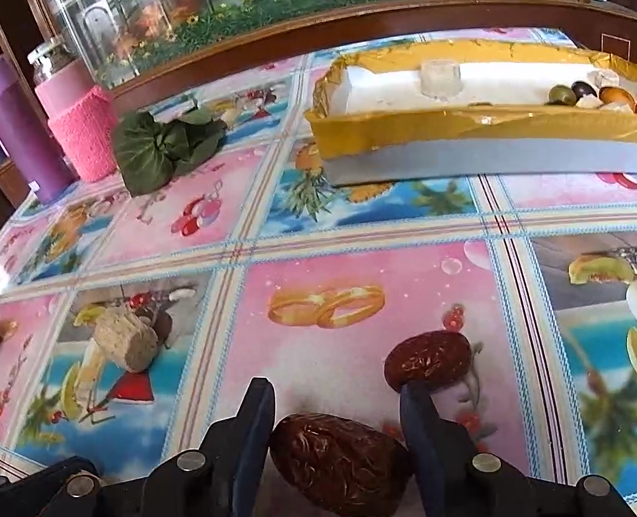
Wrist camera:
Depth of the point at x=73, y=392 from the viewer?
Approximately 0.175 m.

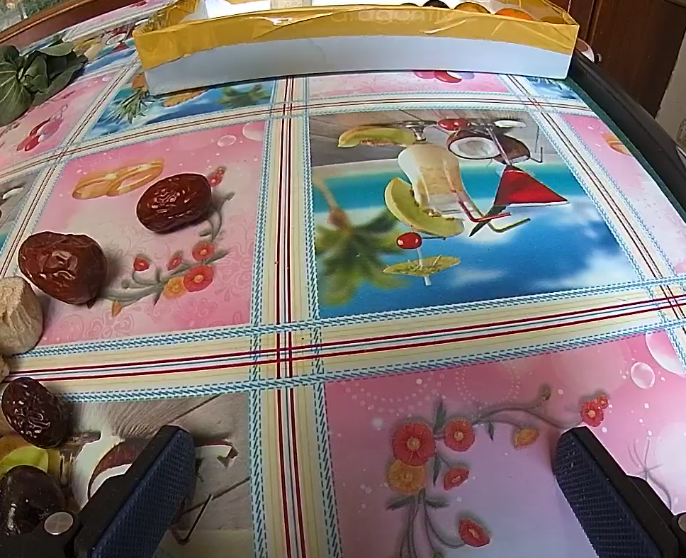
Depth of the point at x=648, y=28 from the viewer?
Approximately 0.934 m.

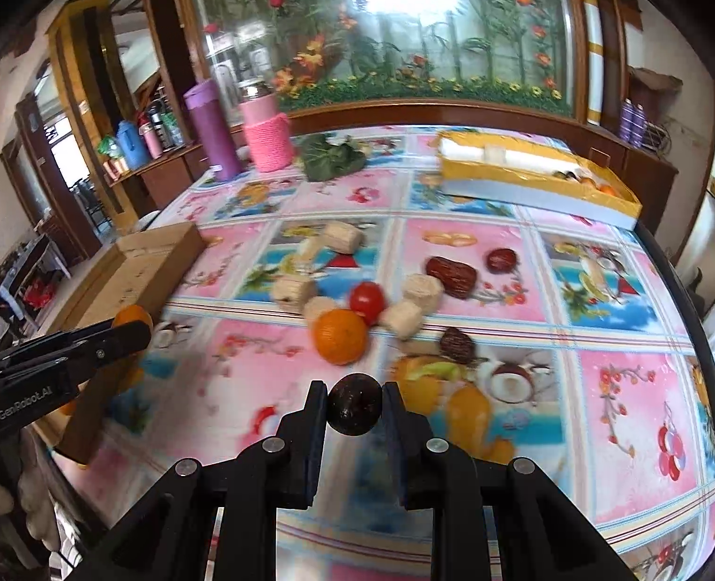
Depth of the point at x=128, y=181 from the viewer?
Approximately 1.511 m.

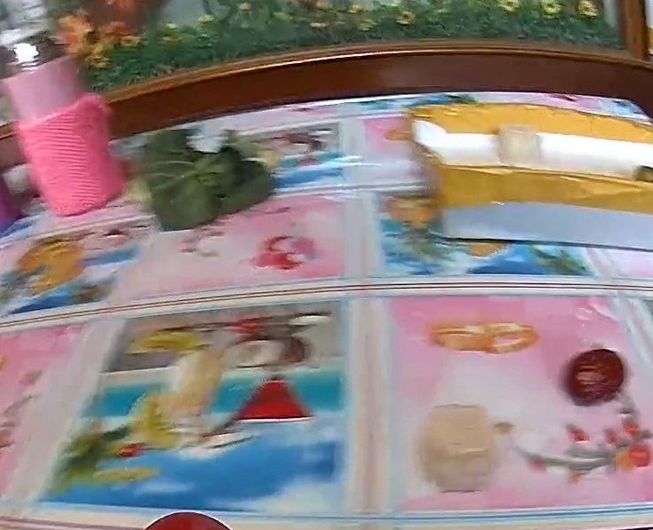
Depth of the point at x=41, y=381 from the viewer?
Approximately 0.254 m.

